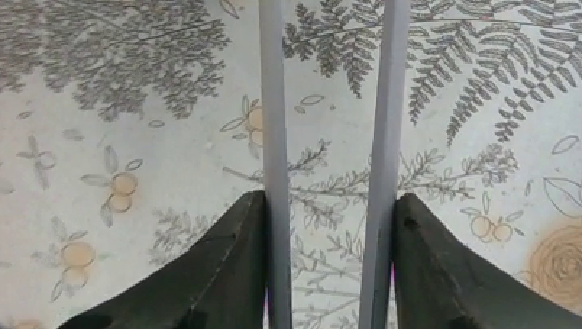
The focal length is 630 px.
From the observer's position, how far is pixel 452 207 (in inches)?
10.43

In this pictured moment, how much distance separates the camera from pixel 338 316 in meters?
0.277

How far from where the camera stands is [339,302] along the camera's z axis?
0.276 metres

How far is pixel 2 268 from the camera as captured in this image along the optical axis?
0.267 metres

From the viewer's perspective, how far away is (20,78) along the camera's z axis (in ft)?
0.805

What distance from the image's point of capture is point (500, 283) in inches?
3.49

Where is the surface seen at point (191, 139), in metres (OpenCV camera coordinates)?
(-0.039, -0.010, 0.254)

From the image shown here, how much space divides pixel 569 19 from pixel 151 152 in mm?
177

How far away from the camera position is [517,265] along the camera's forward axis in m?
0.273

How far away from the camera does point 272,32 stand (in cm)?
22.7

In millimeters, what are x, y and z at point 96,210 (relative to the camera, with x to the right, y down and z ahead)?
(-78, 18, 261)

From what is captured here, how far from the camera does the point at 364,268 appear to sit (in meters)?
0.168

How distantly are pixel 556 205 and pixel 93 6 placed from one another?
20.7 cm

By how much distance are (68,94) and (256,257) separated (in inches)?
6.05

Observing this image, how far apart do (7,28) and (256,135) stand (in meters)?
0.102

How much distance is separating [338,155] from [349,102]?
0.023 meters

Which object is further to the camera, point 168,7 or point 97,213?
point 97,213

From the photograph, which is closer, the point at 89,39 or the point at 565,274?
the point at 89,39

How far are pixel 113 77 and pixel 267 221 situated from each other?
135 millimetres

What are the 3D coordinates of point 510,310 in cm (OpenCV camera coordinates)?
(2.7, 1.8, 7.8)
